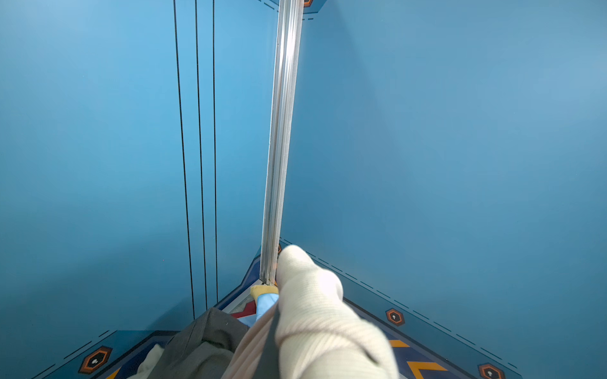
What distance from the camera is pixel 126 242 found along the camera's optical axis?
1.219ft

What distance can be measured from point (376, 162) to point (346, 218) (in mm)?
164

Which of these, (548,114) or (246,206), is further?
(246,206)

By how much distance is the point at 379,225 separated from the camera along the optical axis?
1.761 ft

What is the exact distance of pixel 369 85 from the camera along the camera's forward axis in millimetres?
472

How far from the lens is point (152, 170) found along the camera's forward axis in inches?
14.72

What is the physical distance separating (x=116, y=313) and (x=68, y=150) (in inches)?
11.49

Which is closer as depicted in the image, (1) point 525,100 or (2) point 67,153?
(2) point 67,153

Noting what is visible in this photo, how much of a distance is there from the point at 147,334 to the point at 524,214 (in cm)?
77.3

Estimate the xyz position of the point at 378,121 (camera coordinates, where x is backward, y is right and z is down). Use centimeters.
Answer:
(-48.1, 16.5, -14.3)

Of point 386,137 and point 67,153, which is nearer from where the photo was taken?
point 67,153

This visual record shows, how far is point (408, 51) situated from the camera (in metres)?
0.421

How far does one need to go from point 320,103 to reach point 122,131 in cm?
41.0

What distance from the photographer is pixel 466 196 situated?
1.406ft

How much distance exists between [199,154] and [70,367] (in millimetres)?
400

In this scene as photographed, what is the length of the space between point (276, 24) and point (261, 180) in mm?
376

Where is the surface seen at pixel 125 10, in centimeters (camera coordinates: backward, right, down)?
(-28.2, -24.5, -23.1)

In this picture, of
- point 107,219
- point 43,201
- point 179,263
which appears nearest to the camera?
point 43,201

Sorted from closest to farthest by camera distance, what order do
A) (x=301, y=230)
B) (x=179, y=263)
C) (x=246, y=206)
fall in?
(x=179, y=263) → (x=246, y=206) → (x=301, y=230)

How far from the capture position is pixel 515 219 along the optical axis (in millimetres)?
399

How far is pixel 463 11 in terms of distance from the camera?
1.208 ft

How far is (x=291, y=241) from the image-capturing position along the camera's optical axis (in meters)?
0.716

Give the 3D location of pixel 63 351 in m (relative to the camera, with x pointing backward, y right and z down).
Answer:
(-0.339, -0.389, 0.247)
